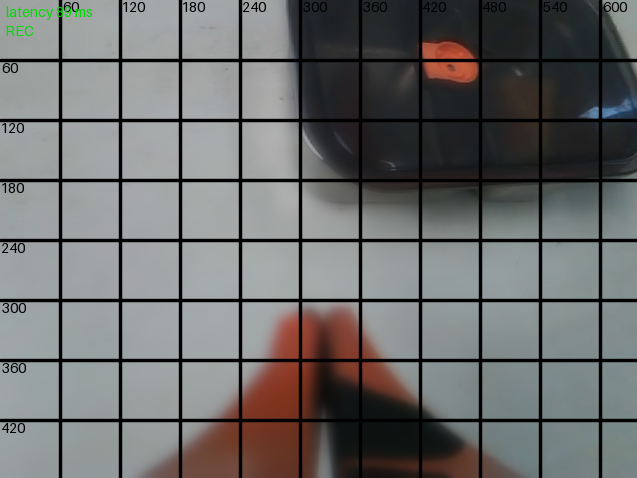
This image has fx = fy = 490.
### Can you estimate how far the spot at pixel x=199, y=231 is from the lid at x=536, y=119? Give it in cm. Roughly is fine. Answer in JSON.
{"value_cm": 21}

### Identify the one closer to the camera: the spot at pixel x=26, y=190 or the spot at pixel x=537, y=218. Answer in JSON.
{"value": "spot at pixel x=26, y=190"}

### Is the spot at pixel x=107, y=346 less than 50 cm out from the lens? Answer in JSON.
{"value": true}

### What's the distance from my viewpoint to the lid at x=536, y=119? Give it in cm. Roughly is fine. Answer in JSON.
{"value_cm": 30}

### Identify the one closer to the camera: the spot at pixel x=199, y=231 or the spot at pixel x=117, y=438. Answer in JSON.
{"value": "spot at pixel x=117, y=438"}

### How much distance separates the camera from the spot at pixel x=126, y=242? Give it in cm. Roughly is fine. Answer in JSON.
{"value_cm": 28}

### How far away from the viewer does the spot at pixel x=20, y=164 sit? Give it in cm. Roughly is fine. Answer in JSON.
{"value_cm": 28}

